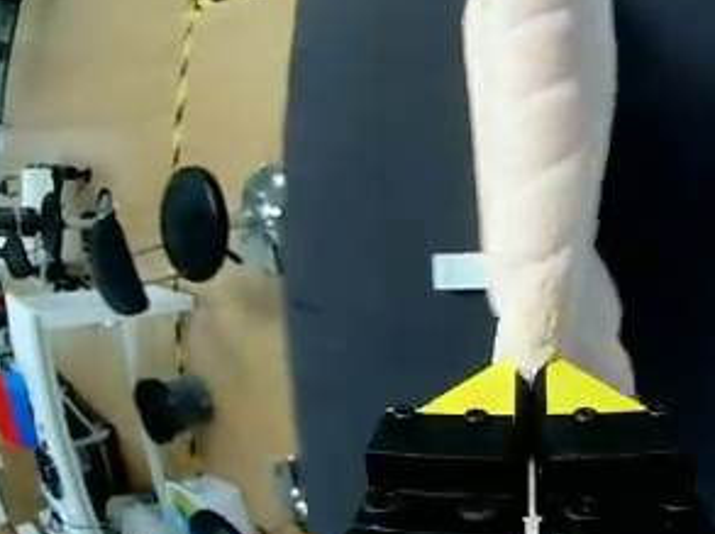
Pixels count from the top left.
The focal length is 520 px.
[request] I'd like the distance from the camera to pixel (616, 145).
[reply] 35.4 centimeters
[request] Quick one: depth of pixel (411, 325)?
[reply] 48.7 centimeters
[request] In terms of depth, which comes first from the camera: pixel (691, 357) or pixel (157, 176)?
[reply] pixel (691, 357)
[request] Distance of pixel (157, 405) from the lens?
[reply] 174.5 centimeters
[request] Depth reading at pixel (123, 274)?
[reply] 128.3 centimeters
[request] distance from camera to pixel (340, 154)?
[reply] 51.5 centimeters
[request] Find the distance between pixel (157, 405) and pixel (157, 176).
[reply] 89.1 centimeters
